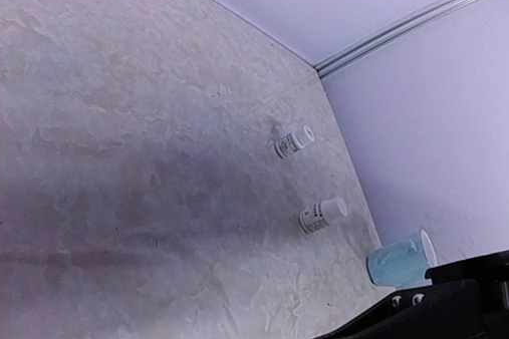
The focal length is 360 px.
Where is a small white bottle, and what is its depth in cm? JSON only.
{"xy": [324, 212], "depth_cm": 46.2}
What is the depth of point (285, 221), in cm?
44.7
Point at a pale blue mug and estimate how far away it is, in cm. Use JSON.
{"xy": [399, 266], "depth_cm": 57.5}
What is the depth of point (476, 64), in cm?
69.4
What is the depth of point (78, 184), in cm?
22.4
